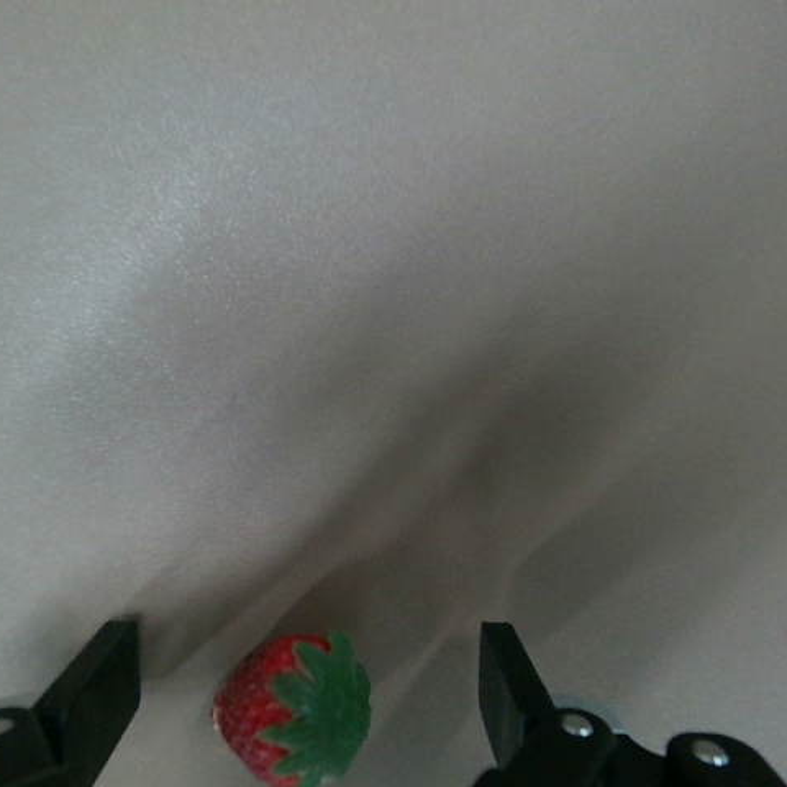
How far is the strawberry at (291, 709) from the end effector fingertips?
33 millimetres.

